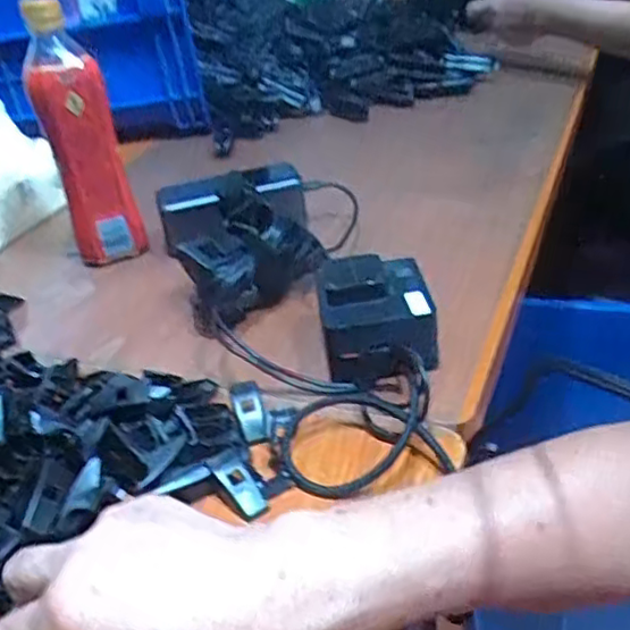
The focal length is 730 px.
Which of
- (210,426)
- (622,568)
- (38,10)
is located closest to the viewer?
(622,568)

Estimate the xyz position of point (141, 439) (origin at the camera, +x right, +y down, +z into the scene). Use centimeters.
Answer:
(-10.1, 7.3, 42.3)

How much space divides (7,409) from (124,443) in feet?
0.234

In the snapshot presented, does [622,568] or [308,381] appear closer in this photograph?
[622,568]

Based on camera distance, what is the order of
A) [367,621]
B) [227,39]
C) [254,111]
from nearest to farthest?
[367,621], [254,111], [227,39]

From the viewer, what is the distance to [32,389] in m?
0.472

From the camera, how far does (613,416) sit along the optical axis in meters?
1.127

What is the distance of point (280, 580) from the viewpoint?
274 mm

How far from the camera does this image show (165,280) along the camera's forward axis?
639 mm

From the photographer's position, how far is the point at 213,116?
37.41 inches

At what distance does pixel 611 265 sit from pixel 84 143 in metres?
0.785

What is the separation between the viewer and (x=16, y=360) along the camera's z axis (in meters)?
0.534

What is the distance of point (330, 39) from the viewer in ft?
3.510

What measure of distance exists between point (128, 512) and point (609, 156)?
933 mm

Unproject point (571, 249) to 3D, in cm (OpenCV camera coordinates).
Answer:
(37.6, -9.7, 107.5)

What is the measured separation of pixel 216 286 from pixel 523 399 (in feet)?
2.363

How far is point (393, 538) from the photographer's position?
29.1 cm

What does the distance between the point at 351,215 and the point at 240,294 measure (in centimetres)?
18.0

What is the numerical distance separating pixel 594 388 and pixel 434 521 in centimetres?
87.4

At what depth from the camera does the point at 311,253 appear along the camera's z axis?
22.26 inches

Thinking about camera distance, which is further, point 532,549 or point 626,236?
point 626,236

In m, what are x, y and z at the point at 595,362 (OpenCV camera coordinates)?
(0.408, 0.069, 1.066)

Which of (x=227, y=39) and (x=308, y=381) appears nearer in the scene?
(x=308, y=381)
